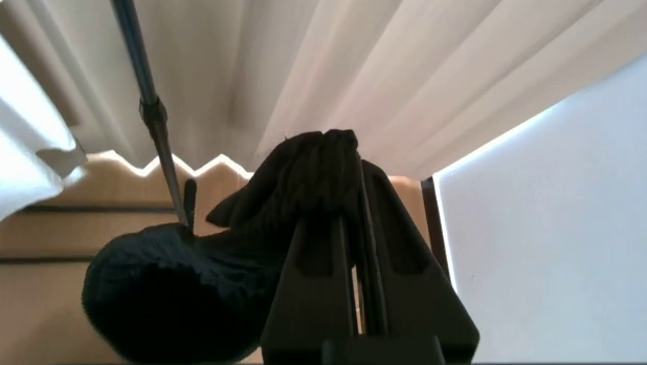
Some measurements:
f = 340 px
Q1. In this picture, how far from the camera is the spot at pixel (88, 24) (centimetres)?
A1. 60.5 cm.

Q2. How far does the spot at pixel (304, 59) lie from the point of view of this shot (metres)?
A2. About 0.740 m.

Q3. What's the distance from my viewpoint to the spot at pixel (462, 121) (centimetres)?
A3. Its depth is about 109.3 cm.

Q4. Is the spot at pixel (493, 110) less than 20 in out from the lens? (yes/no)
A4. No

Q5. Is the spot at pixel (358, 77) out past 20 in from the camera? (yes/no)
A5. Yes

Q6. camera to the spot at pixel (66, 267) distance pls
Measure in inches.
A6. Roughly 40.6 in.

